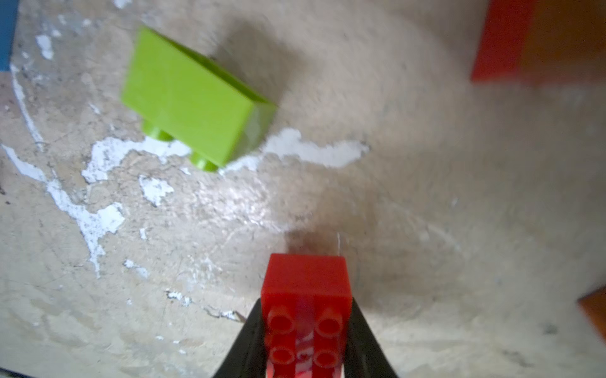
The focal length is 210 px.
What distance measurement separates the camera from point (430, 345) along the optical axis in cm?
11.0

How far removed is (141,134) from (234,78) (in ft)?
0.158

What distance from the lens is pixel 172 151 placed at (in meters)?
0.092

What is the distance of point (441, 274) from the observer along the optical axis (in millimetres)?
98

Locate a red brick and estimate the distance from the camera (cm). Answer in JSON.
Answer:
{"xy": [307, 281], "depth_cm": 7.8}

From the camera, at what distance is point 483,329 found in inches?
4.13

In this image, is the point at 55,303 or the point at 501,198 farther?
the point at 55,303

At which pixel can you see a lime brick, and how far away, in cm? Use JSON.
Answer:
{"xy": [193, 98], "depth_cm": 5.5}

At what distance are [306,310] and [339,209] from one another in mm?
40

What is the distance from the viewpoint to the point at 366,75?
0.078 m

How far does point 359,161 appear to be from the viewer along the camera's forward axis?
87mm

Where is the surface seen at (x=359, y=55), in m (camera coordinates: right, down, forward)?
(0.021, -0.044, 0.076)

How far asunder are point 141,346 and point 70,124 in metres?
0.122

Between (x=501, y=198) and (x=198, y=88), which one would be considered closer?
(x=198, y=88)

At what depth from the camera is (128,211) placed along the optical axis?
0.103 meters

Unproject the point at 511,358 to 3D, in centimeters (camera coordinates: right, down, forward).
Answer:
(10.7, 8.2, 10.9)

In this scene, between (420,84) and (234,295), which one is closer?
(420,84)

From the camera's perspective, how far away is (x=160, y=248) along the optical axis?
10.8 cm

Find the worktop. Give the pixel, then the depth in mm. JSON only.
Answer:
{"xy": [426, 196], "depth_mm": 89}

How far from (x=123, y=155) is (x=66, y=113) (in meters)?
0.028
